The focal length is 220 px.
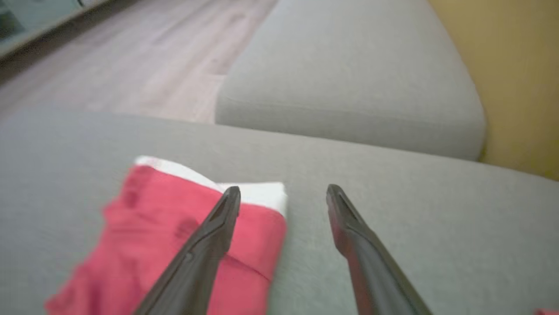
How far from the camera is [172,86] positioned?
1.09 m

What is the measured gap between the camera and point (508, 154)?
1.212ft

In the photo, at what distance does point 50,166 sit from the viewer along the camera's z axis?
0.966 feet

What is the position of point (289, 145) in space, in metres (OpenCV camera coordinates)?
(0.013, -0.042, 0.305)

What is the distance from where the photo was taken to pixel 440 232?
21.2cm

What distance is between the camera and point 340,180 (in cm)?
25.6

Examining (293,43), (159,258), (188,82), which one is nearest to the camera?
(159,258)

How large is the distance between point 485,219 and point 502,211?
3.0 centimetres

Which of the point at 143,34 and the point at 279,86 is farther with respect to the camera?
the point at 143,34

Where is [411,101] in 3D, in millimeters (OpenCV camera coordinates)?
(235, -132, 381)

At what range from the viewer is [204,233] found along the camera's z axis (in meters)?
0.08

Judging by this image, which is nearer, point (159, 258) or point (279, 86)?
point (159, 258)

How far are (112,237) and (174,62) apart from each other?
1.37m

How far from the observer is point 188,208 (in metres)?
0.18

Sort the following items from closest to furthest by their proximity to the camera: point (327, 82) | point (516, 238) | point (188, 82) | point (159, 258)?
point (159, 258)
point (516, 238)
point (327, 82)
point (188, 82)

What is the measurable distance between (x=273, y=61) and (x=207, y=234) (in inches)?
18.41

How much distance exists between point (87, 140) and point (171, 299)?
1.309 feet

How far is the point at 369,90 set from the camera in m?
0.40

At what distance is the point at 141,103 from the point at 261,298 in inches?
45.90

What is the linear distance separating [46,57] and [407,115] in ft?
7.69

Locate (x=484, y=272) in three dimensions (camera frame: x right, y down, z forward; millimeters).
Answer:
(185, 88, 187)

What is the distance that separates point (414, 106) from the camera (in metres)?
0.38

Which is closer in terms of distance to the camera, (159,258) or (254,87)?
(159,258)
